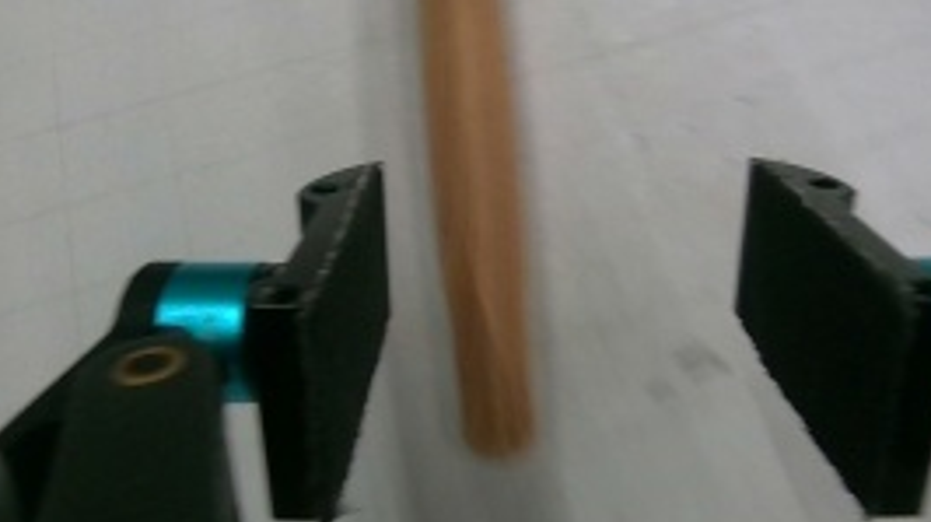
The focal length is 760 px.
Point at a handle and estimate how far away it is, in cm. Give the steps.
Position in the image: (474, 176)
Edges: (431, 166), (515, 159)
Span in pixels = √((515 - 431)² + (166 - 159)²) = 84 px
Physical span ≈ 1.6 cm
Distance from the camera = focal length · physical span / span in pixels = 760 · 1.6 / 84 = 14.5 cm
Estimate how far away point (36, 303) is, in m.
0.150
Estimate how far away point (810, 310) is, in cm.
8.7
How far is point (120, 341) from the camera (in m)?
0.072
